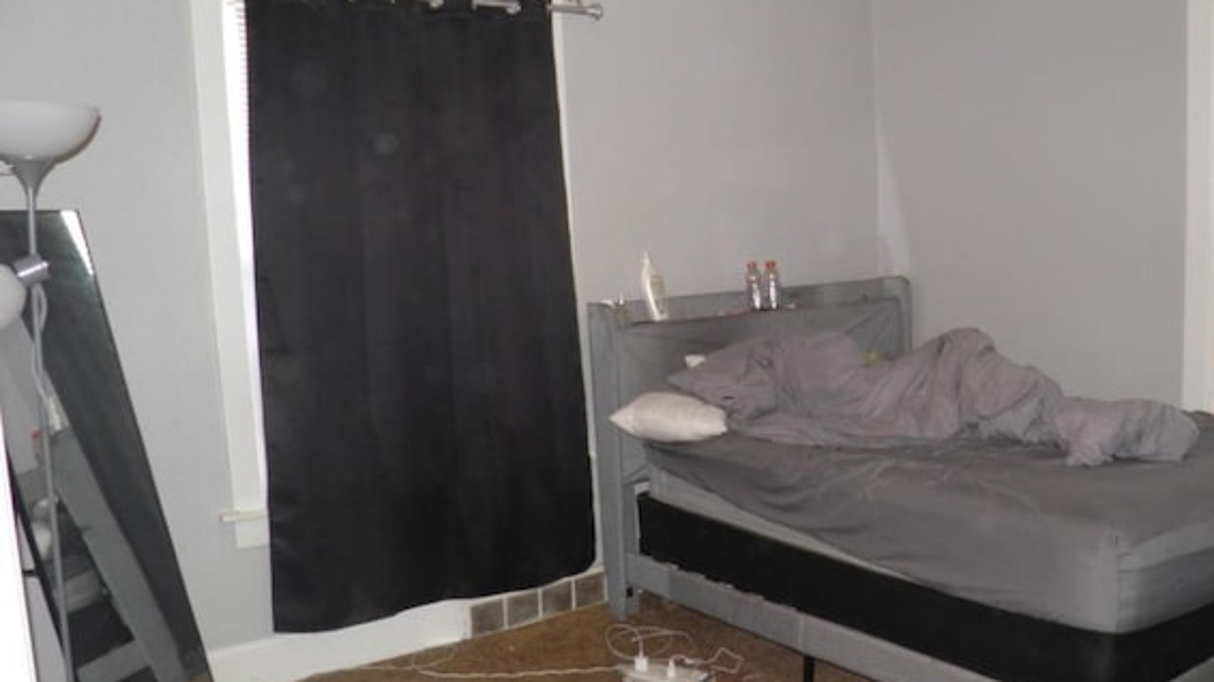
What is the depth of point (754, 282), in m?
4.16
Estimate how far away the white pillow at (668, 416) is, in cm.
339.6
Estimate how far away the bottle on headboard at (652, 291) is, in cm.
386.0
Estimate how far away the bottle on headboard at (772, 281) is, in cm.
417.2
